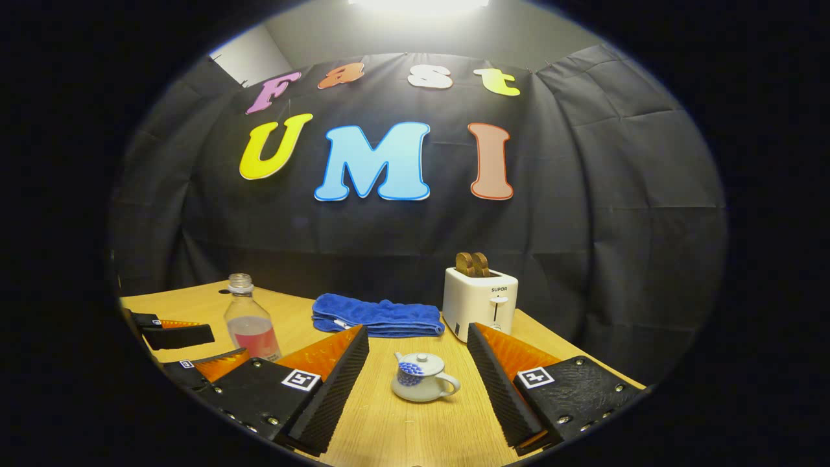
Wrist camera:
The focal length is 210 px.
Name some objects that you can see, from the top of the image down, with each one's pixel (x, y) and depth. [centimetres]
1. blue letter M: [399, 151]; 58.7 cm
2. yellow letter U: [251, 167]; 55.9 cm
3. white toaster: [491, 301]; 36.8 cm
4. blue towel: [331, 312]; 44.3 cm
5. white ceramic teapot: [419, 377]; 20.0 cm

